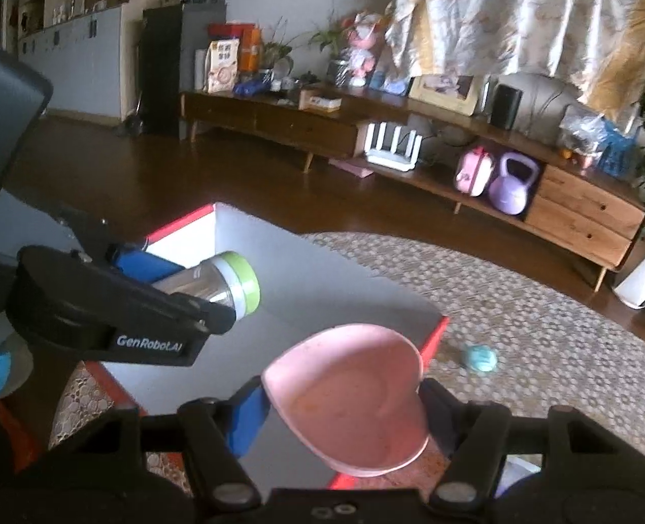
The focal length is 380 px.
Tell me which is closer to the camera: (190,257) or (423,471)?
(423,471)

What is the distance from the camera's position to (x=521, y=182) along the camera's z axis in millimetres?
1437

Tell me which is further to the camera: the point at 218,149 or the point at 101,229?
the point at 218,149

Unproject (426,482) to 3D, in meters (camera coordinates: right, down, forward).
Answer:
(0.089, 0.189, 0.278)

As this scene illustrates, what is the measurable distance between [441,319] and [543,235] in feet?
4.738

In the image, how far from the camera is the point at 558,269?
152.2cm

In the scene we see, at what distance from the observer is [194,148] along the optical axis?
216.1cm

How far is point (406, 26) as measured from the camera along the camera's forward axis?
1.503m

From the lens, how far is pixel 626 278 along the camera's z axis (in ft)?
4.355

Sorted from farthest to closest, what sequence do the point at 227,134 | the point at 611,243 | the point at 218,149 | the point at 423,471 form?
1. the point at 227,134
2. the point at 218,149
3. the point at 611,243
4. the point at 423,471

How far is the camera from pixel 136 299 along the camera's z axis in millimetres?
131

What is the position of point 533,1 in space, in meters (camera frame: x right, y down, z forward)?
(0.874, -1.166, 1.158)

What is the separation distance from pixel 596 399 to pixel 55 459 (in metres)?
0.516

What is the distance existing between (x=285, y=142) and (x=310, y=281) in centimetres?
165.3

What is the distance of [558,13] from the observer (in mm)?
1121

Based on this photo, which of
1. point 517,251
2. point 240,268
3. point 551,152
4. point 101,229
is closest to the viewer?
point 101,229

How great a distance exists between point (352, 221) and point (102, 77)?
2355mm

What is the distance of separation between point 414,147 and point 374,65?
50.2 centimetres

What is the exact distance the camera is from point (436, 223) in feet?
5.583

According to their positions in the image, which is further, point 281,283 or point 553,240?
point 553,240

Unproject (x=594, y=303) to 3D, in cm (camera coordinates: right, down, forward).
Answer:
(119.7, 16.0, 134.8)

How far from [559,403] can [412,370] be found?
34.8cm

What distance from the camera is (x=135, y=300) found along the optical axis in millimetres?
131
